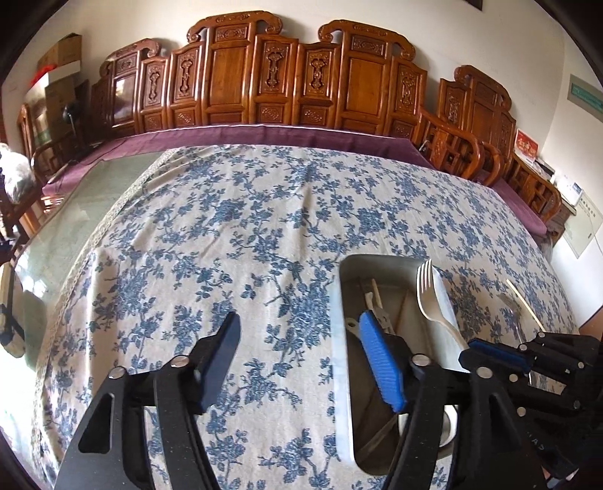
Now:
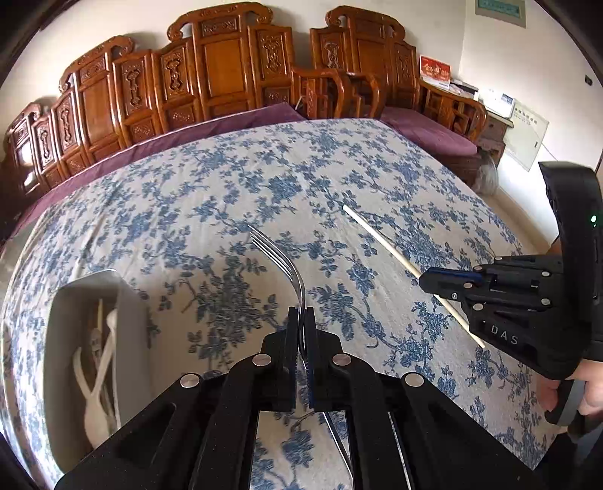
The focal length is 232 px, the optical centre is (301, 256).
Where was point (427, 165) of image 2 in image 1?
[530, 244]
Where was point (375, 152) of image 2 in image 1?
[503, 223]
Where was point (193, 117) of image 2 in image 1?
[325, 121]
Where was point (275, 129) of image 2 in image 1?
[438, 176]
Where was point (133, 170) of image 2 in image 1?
[318, 157]
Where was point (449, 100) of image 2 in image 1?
[534, 180]
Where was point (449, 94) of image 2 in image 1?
[534, 173]
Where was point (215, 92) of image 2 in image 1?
[351, 106]
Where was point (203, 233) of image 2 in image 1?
[436, 251]
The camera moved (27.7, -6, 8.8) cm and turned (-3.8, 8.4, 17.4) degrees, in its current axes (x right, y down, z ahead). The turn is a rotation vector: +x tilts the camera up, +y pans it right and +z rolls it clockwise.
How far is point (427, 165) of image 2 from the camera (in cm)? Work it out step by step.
In image 1: (530, 244)
Lens distortion: too large to triangulate
Depth ~ 39.8 cm
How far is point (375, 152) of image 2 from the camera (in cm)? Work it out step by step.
In image 1: (503, 223)
Lens distortion: too large to triangulate
Depth ~ 41.6 cm
